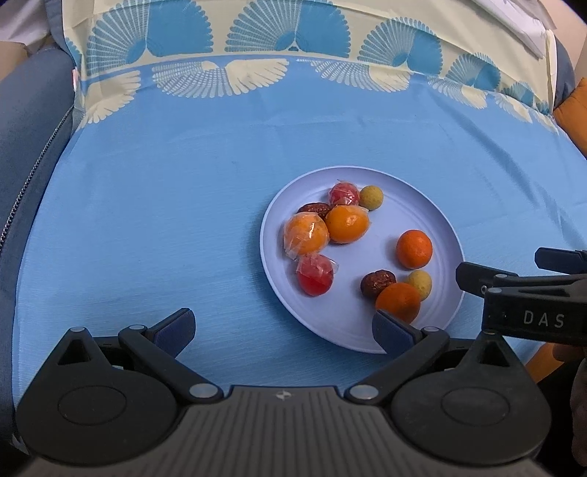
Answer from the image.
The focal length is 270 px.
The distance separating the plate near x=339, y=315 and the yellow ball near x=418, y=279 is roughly 77 millimetres.
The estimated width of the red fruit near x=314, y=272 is 30 millimetres.
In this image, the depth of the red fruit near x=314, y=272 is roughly 217 millimetres.
